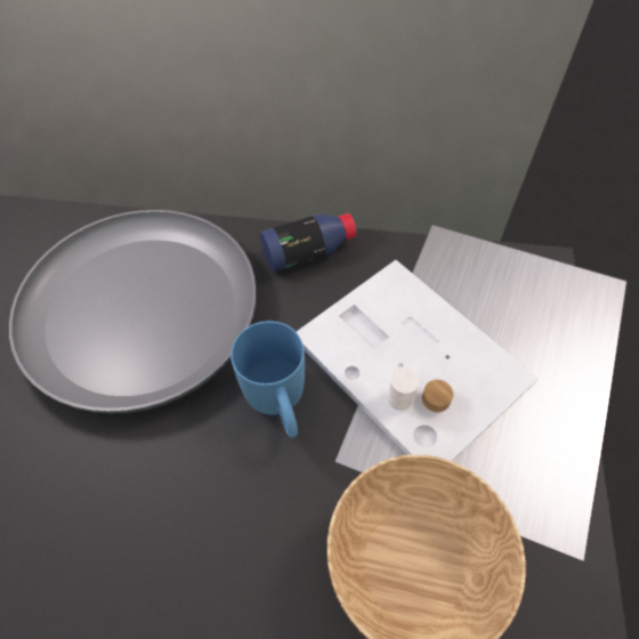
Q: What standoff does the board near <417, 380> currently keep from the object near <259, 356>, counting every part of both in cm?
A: 2
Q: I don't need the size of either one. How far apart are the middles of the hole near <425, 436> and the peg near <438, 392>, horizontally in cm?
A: 4
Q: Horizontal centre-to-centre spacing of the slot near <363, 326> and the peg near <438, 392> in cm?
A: 12
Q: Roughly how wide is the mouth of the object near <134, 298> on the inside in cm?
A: 27
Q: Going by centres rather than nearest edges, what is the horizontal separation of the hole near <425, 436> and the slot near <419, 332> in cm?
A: 12
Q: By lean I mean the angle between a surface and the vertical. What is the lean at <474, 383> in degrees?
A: 90
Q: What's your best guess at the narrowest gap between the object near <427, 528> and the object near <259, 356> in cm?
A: 8
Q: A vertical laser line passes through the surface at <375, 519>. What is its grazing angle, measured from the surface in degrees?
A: 50
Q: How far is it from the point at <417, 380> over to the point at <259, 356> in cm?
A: 17
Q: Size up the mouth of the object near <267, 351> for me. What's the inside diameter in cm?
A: 7
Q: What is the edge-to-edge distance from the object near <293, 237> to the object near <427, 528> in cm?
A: 28
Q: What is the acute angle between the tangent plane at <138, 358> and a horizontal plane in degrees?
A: 0
